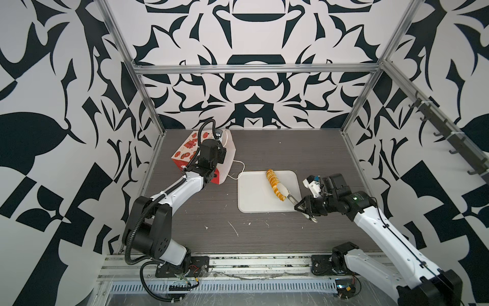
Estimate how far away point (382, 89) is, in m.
0.992
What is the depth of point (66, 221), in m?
0.606
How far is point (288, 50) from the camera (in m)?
0.902
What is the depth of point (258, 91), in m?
1.072
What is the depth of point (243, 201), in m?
0.924
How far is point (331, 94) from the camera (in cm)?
109.4
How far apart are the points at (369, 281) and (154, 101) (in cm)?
124.3
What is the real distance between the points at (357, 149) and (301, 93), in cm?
49.4
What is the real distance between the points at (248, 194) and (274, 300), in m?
0.413
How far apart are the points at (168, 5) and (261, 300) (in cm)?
116.3
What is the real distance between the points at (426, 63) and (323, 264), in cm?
85.2
